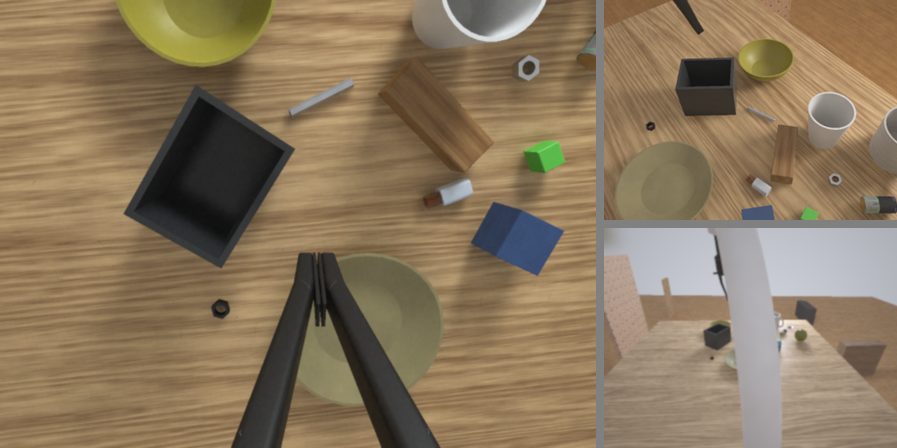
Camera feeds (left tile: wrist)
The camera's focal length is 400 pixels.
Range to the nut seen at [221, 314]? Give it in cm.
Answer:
39.9 cm
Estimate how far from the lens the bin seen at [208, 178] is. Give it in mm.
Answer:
370 mm
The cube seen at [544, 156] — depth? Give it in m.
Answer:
0.371 m
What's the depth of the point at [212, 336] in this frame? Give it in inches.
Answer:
16.1 in
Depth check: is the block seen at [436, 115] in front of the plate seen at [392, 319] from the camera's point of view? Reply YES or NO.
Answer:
YES
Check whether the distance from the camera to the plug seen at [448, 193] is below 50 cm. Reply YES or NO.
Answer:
YES
